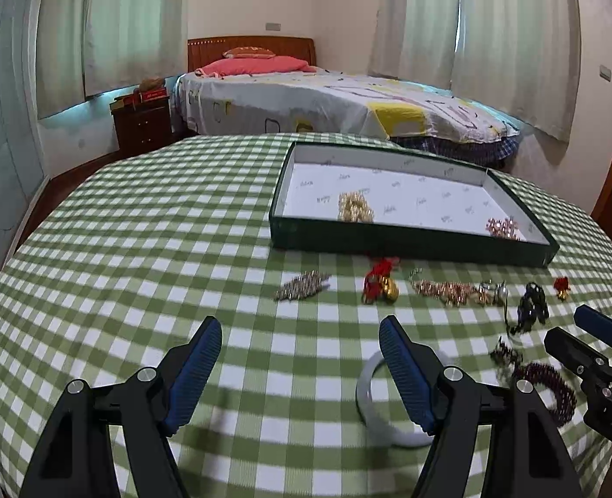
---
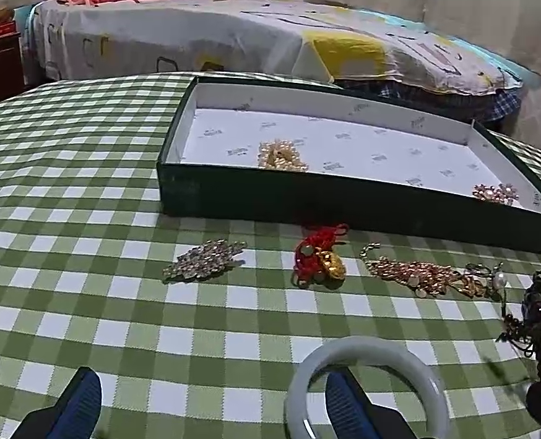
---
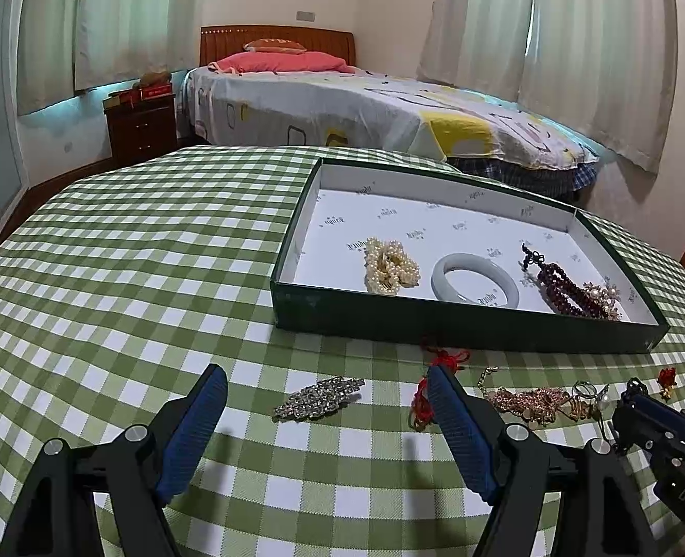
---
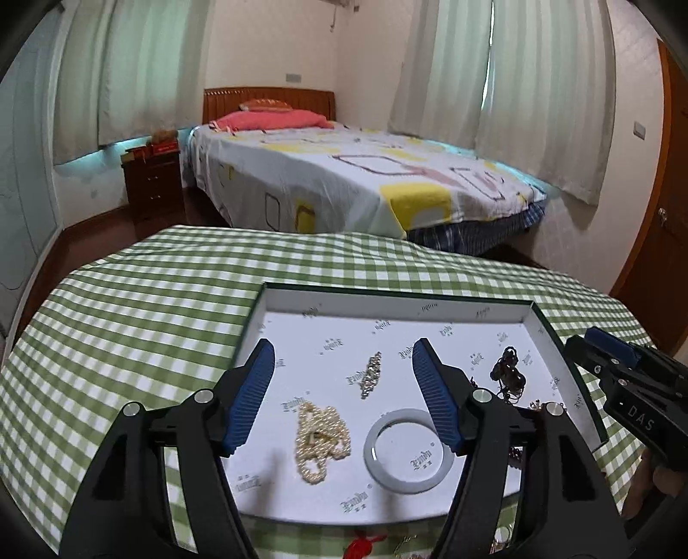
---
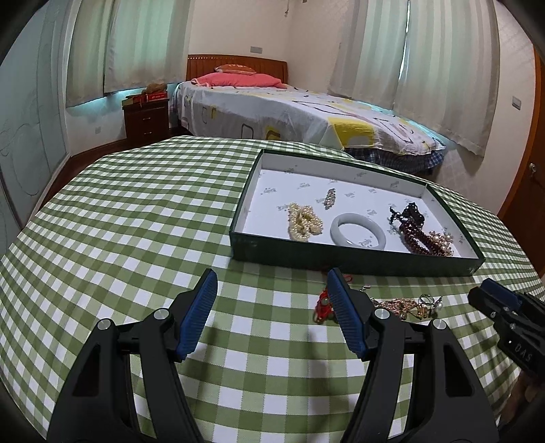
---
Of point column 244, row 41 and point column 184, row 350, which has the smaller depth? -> Point column 184, row 350 is in front.
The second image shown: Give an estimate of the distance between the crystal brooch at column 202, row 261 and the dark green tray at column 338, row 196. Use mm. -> 88 millimetres or so.
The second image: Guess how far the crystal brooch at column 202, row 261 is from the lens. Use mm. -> Depth: 192 millimetres.
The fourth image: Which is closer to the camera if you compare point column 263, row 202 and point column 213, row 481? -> Point column 213, row 481.
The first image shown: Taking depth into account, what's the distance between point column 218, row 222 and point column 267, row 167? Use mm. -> Around 149 millimetres, point to point.
